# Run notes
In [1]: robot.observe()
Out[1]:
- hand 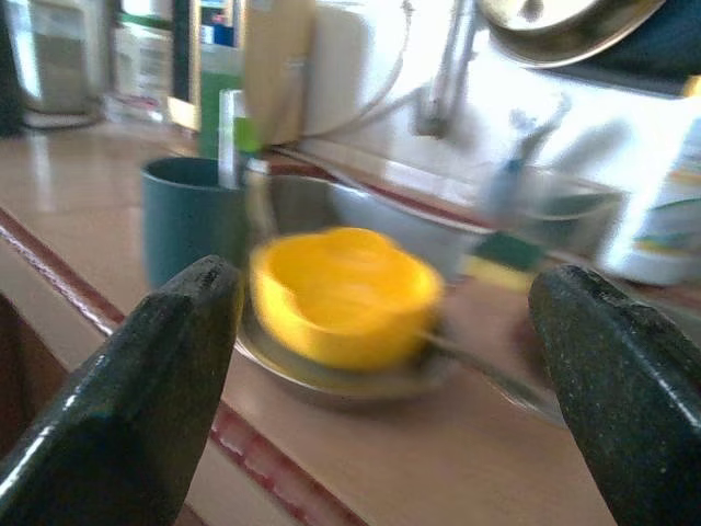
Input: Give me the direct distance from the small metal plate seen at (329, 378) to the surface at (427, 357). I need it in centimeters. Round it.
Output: 6
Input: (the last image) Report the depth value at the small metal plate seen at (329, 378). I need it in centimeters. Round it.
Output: 22
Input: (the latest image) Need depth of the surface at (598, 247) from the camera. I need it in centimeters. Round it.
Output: 53
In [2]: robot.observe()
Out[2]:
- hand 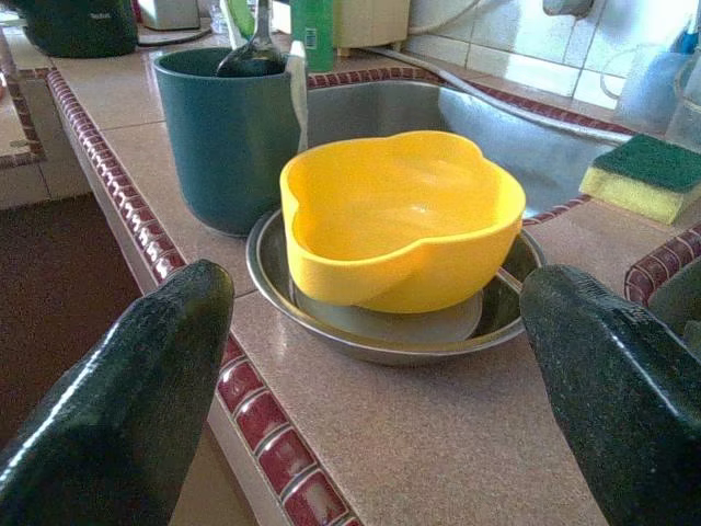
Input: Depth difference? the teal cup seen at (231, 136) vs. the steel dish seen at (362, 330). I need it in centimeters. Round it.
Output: 4
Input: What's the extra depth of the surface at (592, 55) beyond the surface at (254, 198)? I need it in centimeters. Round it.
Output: 29
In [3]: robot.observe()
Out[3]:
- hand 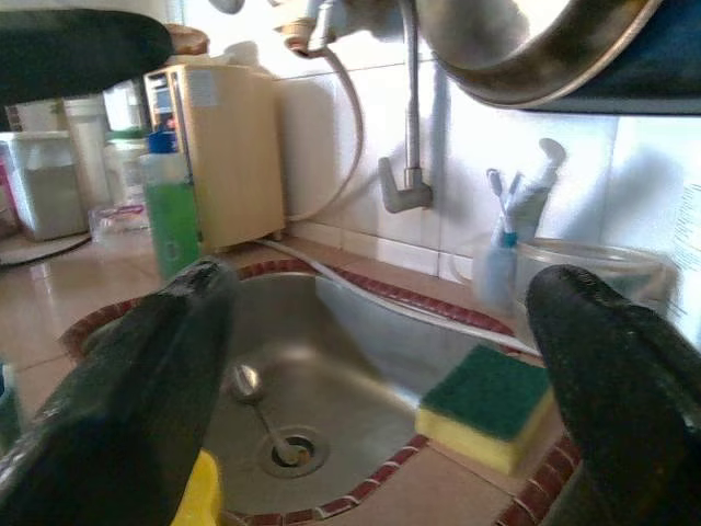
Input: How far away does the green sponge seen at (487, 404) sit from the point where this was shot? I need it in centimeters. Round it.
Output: 29
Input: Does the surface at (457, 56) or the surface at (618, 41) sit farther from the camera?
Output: surface at (457, 56)
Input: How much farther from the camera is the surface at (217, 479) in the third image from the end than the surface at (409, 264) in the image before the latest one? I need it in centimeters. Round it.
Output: 6
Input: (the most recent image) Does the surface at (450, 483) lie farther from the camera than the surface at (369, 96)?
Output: No
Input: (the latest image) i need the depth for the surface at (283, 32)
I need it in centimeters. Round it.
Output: 40
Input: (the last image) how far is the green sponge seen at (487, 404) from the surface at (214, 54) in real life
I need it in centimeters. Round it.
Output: 81
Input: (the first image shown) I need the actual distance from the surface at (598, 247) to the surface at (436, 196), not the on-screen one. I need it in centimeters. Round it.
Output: 26
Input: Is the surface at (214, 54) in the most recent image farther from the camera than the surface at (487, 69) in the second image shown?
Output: Yes
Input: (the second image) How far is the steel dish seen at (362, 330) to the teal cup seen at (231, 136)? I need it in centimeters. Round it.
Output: 12
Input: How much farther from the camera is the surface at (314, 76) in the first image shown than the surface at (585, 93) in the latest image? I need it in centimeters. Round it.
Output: 44
